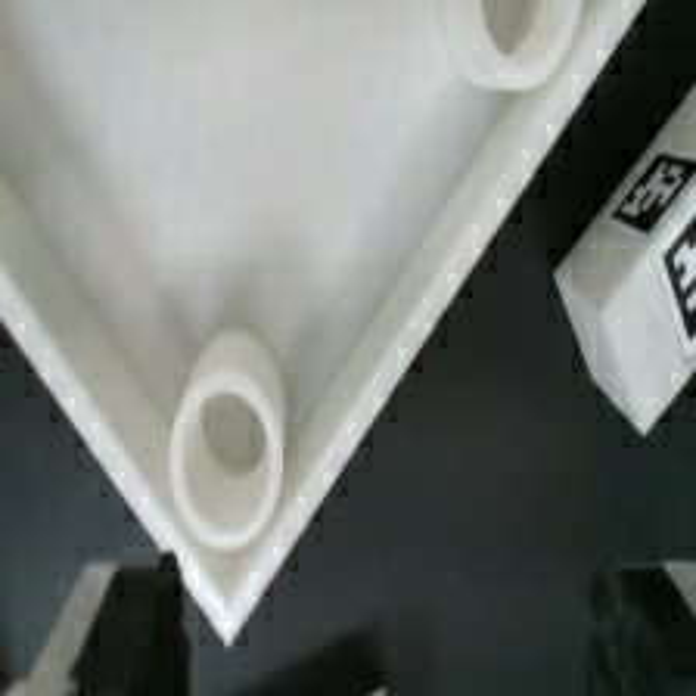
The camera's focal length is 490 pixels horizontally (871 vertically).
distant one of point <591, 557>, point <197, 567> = Point <591, 557>.
